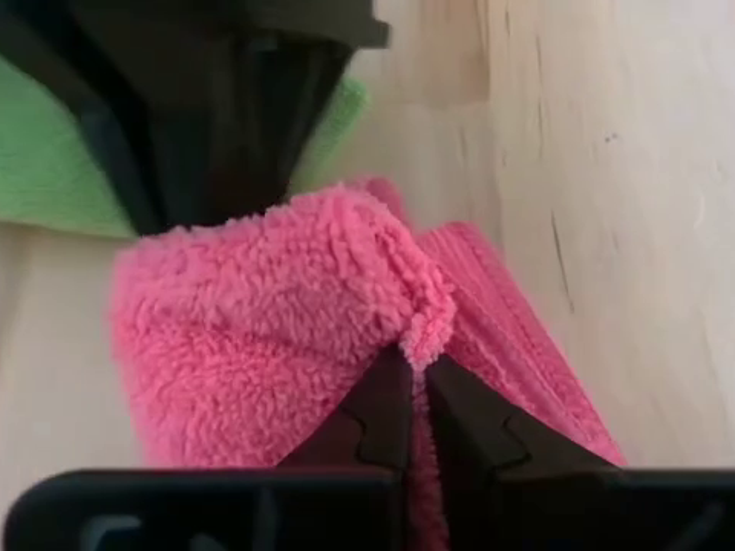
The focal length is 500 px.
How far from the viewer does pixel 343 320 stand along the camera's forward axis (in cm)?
10.7

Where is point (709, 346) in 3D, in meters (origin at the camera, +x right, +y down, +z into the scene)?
(0.082, 0.017, 0.118)

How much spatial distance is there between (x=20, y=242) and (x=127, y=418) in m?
0.064

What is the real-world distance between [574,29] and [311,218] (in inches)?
4.36

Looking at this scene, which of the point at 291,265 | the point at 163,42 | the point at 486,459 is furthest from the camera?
the point at 291,265

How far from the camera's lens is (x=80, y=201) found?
12.7 centimetres

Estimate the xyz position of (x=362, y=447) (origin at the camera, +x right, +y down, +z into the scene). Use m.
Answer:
(-0.001, 0.022, 0.063)

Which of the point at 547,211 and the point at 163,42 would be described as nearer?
the point at 163,42

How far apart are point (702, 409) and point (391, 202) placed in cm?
8.9

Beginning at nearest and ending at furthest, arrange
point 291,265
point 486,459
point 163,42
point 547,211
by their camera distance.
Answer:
point 486,459 → point 163,42 → point 291,265 → point 547,211

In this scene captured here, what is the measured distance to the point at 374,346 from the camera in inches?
4.17

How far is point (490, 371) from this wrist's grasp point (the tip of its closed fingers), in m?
0.018

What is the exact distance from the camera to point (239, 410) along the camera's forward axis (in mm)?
107

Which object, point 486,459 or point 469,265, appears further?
point 469,265

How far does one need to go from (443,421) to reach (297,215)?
58 mm

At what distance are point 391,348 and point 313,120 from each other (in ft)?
0.185

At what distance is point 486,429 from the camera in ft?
0.222

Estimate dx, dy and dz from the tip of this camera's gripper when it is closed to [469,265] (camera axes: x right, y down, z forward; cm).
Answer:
(1.5, -2.2, 1.7)

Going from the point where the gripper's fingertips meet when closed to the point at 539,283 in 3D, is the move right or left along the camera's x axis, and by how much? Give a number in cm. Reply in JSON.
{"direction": "right", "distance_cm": 3.3}

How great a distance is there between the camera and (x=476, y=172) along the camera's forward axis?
14.0 cm

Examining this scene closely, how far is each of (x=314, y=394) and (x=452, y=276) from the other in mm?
44

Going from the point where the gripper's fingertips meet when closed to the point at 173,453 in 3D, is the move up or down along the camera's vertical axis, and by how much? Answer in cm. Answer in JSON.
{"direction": "down", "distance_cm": 1.9}

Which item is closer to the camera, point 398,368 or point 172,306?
point 398,368

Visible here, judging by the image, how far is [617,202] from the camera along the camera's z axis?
0.133 metres

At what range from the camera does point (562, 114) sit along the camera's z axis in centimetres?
14.5

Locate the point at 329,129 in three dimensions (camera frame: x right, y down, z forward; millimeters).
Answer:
(-10, -41, 139)

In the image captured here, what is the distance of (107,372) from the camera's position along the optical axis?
4.93 inches
